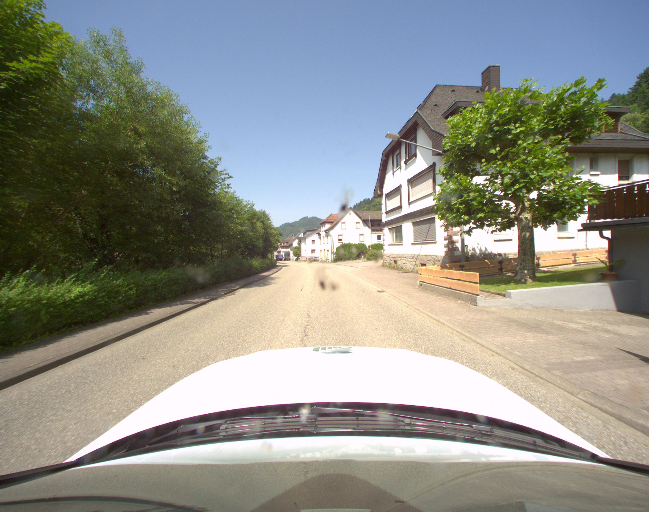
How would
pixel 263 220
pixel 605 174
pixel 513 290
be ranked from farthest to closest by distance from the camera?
pixel 263 220
pixel 605 174
pixel 513 290

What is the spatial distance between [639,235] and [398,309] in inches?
261

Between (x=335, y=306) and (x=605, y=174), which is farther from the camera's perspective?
(x=605, y=174)

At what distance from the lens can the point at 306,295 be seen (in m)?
9.55

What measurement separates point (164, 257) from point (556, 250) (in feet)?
69.3

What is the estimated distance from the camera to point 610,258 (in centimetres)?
708

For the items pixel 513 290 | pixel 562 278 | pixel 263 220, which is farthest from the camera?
pixel 263 220

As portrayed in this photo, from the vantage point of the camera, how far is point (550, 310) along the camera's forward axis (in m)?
6.25

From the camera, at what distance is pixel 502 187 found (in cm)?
631

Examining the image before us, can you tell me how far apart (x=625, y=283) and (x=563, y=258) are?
5849 millimetres

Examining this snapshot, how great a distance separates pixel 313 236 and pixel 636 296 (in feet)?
237

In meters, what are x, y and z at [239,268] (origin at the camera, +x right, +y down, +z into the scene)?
(-6.28, 0.94, 17.13)

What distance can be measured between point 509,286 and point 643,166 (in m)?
14.9

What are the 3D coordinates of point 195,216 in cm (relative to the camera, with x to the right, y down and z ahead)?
(-803, -227, 1463)

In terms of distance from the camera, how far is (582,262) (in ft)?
38.9

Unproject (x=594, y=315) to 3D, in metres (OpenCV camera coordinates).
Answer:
(6.40, 1.45, 5.87)

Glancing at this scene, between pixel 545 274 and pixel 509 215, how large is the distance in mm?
2450

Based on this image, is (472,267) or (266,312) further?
(472,267)

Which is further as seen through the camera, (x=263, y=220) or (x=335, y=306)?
(x=263, y=220)

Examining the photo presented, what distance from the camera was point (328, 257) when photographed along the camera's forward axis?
5579 centimetres

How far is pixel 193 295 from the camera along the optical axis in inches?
416

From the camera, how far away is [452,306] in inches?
259

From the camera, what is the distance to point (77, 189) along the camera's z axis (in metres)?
8.93
